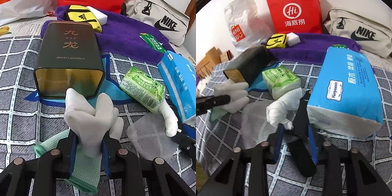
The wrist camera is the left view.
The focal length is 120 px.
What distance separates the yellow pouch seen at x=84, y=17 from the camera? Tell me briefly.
24.4 cm from the camera.
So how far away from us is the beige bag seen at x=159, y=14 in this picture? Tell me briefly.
33.9 cm or so.
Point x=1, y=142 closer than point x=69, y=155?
no
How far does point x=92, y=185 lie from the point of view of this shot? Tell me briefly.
About 8.7 cm.
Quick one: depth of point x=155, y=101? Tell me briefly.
Maybe 17.1 cm.
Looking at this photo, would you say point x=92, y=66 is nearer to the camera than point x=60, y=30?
yes
